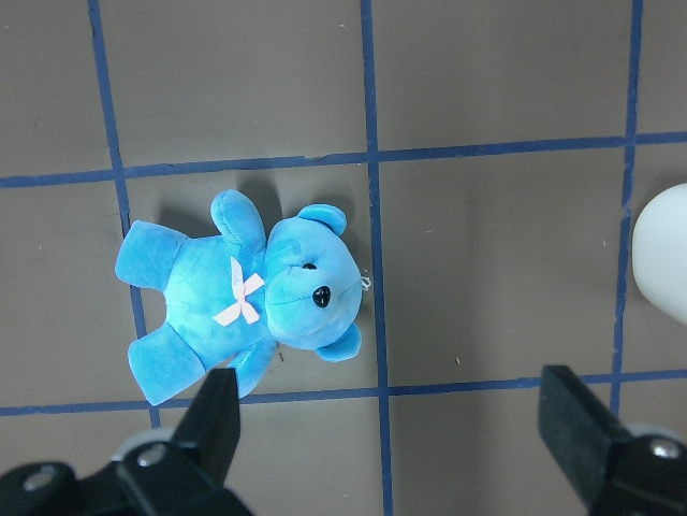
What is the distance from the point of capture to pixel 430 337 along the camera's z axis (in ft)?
1.609

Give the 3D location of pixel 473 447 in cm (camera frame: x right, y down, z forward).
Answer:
(12.8, 19.4, 50.5)

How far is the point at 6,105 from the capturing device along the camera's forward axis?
0.459m

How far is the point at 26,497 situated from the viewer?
0.091 m

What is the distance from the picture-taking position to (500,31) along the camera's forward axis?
451 mm

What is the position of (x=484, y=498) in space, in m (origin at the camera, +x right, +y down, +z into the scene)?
(0.141, 0.249, 0.512)

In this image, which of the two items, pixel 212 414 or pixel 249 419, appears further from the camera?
pixel 249 419

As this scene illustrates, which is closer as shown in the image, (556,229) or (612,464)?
(612,464)

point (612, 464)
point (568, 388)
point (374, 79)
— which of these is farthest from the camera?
point (374, 79)

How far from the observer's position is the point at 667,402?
49.9 cm

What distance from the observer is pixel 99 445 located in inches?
19.87

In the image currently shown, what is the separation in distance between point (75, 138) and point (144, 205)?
88mm

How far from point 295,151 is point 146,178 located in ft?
0.470

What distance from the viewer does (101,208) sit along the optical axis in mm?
472

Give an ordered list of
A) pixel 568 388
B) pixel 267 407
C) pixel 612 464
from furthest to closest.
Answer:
pixel 267 407
pixel 568 388
pixel 612 464

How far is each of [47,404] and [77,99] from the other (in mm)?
302

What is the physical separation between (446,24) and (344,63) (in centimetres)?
9.9

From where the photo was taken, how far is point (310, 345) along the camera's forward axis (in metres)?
0.422

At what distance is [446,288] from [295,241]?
161 mm

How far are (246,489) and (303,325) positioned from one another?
0.224m

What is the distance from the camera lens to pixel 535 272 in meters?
0.483

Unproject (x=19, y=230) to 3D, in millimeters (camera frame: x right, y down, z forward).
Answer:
(-315, -25, 475)

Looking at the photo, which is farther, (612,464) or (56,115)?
(56,115)
